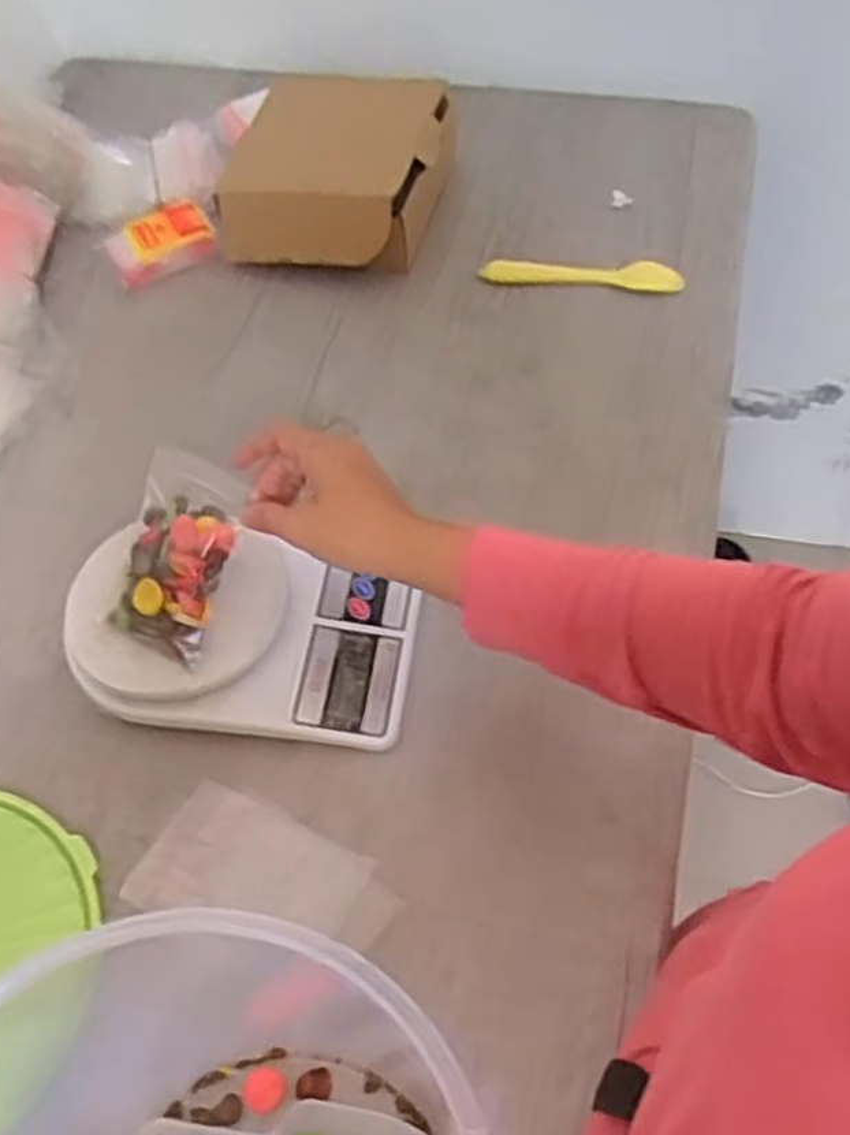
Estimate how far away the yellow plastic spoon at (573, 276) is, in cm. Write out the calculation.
Edges: (478, 276), (683, 278)
Actual span across the view: about 15.8 cm
Apparent span = sqrt((683 - 478)^2 + (278 - 276)^2) = 205 px
Focal length: about 950 px
Depth = focal length * actual span / apparent span = 950 * 15.8 / 205 = 73.2 cm
